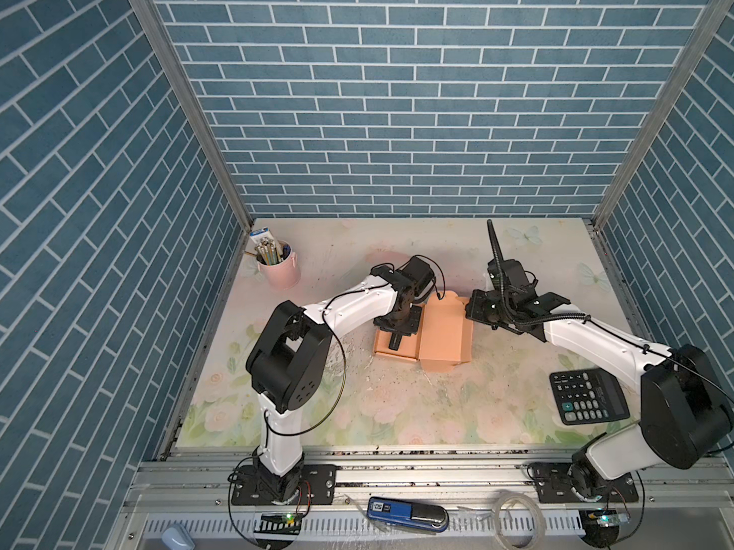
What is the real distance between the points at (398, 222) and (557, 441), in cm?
76.3
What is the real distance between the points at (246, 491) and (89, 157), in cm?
69.4
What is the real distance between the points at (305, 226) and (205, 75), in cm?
49.6
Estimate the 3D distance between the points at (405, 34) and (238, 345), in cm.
85.8
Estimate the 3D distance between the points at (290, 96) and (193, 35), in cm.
23.0
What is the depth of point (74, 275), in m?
0.62
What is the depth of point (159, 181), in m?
0.84
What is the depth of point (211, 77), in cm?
90.1
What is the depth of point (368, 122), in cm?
99.9
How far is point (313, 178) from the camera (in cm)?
114.0
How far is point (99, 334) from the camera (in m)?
0.67
